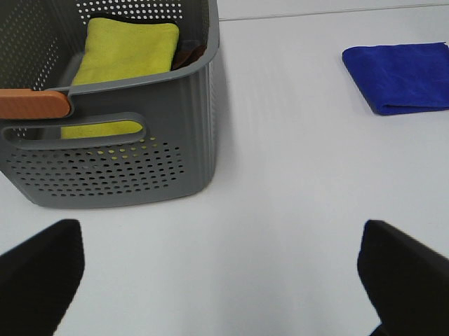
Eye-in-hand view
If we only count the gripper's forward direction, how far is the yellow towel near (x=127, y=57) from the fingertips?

~41.7 centimeters.

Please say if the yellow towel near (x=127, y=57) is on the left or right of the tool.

Left.

